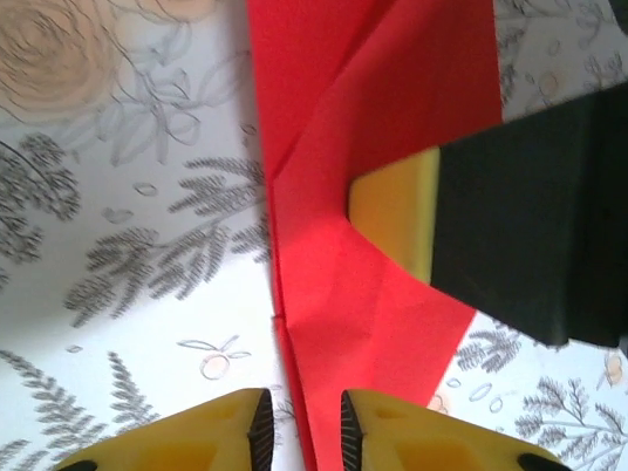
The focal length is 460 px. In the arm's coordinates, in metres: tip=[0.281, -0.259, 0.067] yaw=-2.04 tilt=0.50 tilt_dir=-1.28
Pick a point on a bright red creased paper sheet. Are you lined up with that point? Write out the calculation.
Bright red creased paper sheet: at (376, 62)
Going straight down, the gripper lands at: (241, 333)
Error right in the picture ≈ 0.047 m
Error up in the picture ≈ 0.084 m
Picture right, in the arm's axes = (cos(yaw), sin(yaw)) = (cos(-2.04), sin(-2.04)) = (-0.452, -0.892)
Picture up, in the arm's axes = (-sin(yaw), cos(yaw)) = (0.892, -0.452)
Move = error right × picture right + error up × picture up = 0.047 × (-0.452, -0.892) + 0.084 × (0.892, -0.452) = (0.054, -0.080) m
New position = tip + move = (0.281, -0.259) + (0.054, -0.080) = (0.335, -0.339) m
Length of the move = √(0.054² + (-0.080)²) = 0.097 m
Lined up (within 0.02 m)? 0.097 ≥ 0.02, so no
